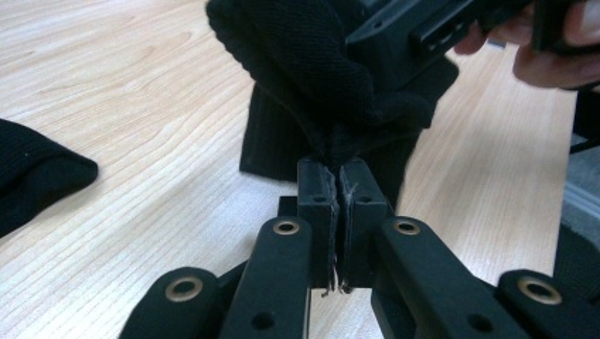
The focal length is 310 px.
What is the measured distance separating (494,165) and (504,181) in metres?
0.01

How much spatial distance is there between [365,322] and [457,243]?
0.08 meters

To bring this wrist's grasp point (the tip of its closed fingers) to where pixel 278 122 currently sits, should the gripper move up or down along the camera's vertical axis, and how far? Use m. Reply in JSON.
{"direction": "up", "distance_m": 0.028}

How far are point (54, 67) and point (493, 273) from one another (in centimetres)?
35.3

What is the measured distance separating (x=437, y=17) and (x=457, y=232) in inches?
5.60

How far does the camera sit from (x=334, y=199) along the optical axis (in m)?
0.09

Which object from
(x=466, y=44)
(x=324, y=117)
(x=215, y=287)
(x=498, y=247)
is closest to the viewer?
(x=215, y=287)

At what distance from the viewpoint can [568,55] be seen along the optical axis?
5.60 inches

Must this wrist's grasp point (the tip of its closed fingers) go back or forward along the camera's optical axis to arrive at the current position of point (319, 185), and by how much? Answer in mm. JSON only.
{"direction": "back", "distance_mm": 26}

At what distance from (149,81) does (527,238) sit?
29.9 centimetres

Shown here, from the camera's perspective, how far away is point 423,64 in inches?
4.00

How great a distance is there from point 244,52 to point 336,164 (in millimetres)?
47

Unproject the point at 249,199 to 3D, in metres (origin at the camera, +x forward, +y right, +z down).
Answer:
(0.189, -0.031, 0.018)

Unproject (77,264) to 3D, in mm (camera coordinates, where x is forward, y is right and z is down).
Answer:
(153, -112, 48)

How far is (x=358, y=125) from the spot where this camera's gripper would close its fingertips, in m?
0.03

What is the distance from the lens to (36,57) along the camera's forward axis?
25.7cm

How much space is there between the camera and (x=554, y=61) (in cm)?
14.6

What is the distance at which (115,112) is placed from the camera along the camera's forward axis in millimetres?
225

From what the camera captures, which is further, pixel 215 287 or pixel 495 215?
pixel 495 215

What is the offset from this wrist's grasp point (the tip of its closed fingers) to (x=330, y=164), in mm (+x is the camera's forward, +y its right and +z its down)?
(-14, 0, -9)

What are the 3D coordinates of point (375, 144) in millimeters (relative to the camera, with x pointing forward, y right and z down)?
(107, 26, -9)

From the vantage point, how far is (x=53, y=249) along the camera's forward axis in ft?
0.51

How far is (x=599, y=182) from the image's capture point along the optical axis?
0.94 meters

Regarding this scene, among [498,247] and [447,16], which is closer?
[447,16]

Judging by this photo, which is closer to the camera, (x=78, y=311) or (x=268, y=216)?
(x=78, y=311)

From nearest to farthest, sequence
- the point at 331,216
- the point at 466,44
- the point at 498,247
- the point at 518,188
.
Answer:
1. the point at 331,216
2. the point at 466,44
3. the point at 498,247
4. the point at 518,188

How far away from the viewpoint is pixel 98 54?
10.61 inches
